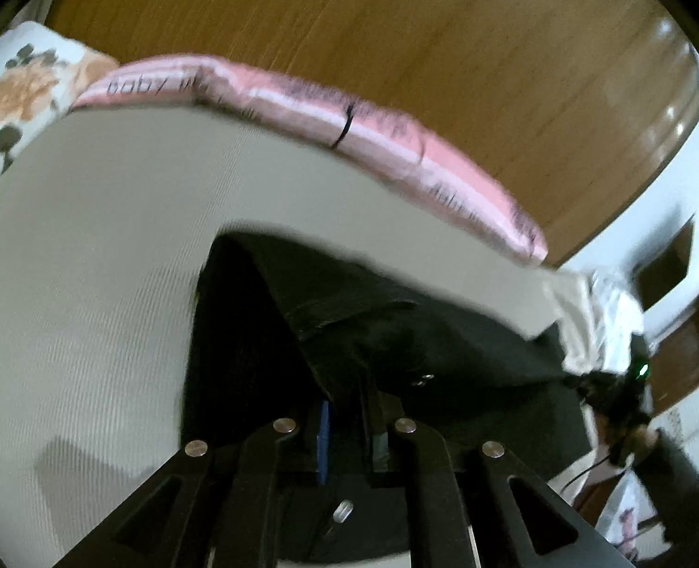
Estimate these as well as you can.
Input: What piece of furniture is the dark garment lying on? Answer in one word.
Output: Bed
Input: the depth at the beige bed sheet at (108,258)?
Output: 17.0 centimeters
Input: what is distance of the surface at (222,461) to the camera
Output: 6.1 centimeters
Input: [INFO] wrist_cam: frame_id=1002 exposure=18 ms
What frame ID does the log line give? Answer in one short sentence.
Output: The frame ID is 1002.
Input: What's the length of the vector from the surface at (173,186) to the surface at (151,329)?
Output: 15.9 centimeters
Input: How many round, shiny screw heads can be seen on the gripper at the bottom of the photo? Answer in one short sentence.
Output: There are four round screw heads on the gripper.
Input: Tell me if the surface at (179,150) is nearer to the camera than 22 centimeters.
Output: No
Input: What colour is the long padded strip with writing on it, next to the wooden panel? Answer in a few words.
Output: Pink and white
